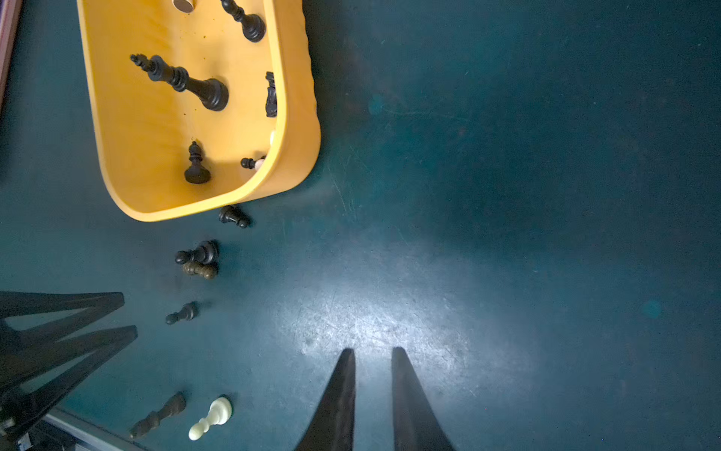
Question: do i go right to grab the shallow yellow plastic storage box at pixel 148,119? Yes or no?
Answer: no

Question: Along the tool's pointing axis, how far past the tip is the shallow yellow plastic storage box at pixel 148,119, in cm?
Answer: Approx. 17 cm.

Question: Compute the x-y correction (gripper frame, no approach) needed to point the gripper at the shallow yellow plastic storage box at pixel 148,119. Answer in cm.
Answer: Left by 19 cm, up by 6 cm.

